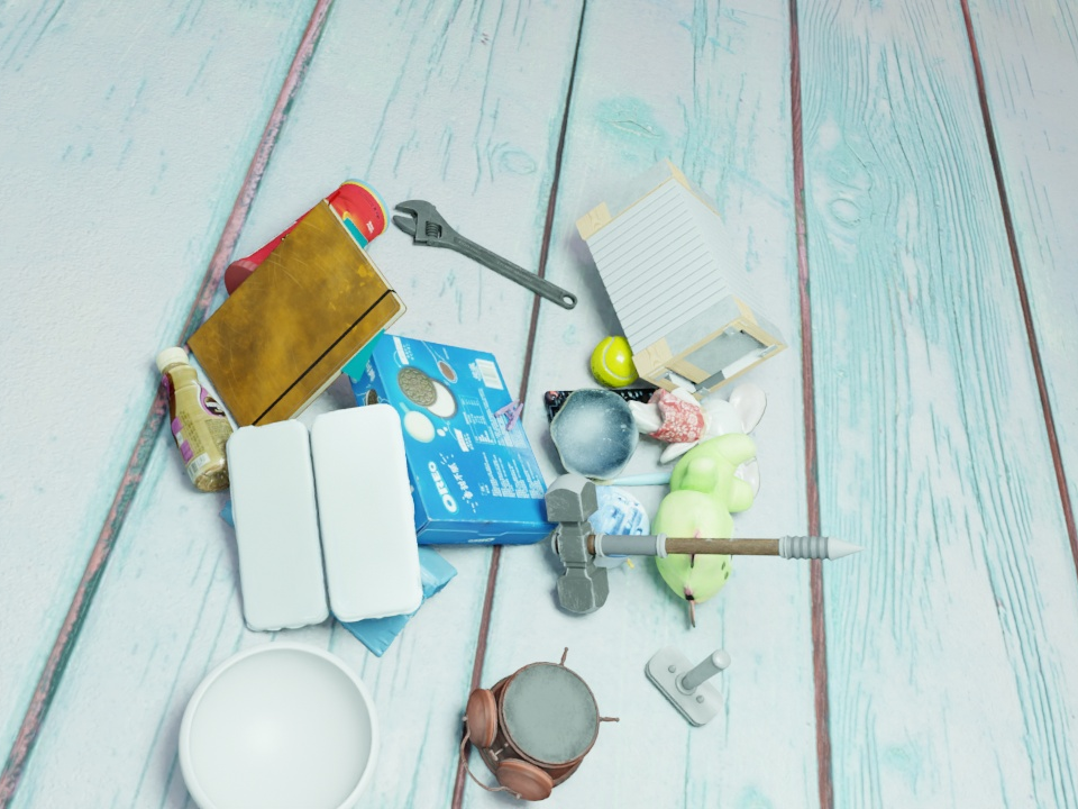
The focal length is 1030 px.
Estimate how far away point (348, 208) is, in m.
1.204
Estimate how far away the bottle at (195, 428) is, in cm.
109.9
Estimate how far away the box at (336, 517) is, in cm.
101.5
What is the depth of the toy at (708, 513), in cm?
117.4
